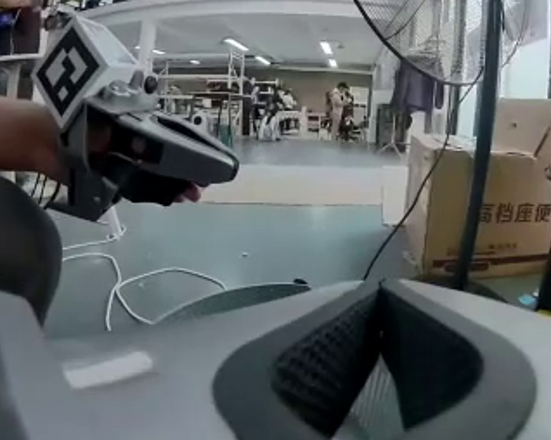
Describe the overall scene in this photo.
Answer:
This is a large indoor workspace with a greenish-grey floor and bright ceiling lights. A hand holds a grey device with a black-and-white marker cube on the left, while part of a grey gripper fills the foreground. People and equipment can be seen in the background.
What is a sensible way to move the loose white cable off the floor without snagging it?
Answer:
Lift it gently and coil it loosely.
Tell me how far into the scene the spot at pixel (x=484, y=279) sits, measured from the camera.
Answer:
75.3 centimetres.
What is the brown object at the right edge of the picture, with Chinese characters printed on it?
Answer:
A cardboard box.
